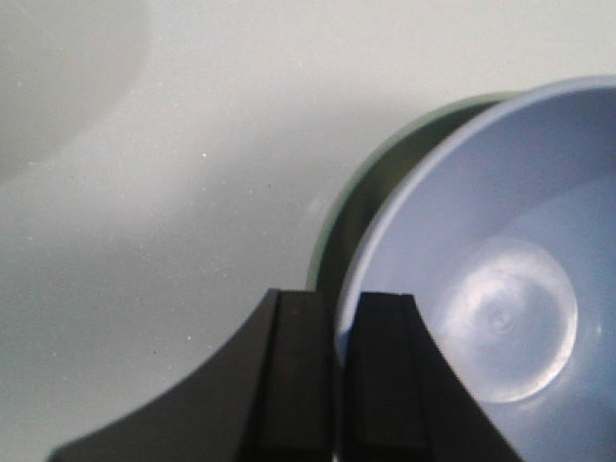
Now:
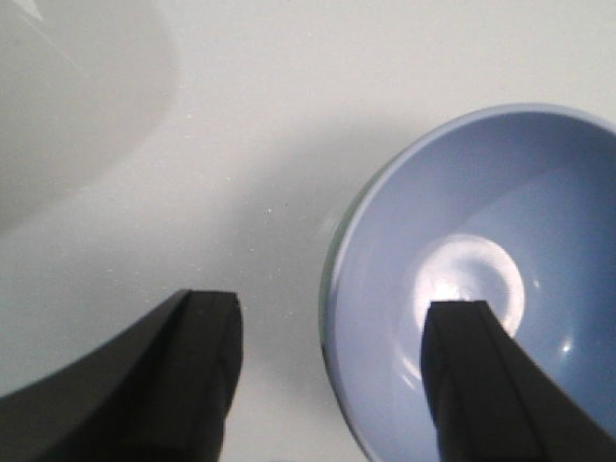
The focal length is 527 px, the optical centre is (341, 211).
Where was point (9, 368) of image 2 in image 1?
out of view
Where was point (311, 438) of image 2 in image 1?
hidden
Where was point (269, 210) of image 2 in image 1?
[250, 191]
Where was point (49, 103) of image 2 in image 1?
[1, 65]
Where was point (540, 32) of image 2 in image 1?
[552, 1]
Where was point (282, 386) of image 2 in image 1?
hidden
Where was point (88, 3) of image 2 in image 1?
out of view
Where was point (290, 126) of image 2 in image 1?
[274, 98]
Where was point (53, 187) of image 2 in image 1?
[5, 161]
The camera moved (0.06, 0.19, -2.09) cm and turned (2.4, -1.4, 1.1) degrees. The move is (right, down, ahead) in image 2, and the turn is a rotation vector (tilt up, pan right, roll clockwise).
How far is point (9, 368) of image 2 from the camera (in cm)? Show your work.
Match in image 1: out of view, so can't triangulate
Depth ≈ 21.4 cm
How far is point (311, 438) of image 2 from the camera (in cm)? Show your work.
Match in image 1: hidden, so can't triangulate
Depth ≈ 22.6 cm
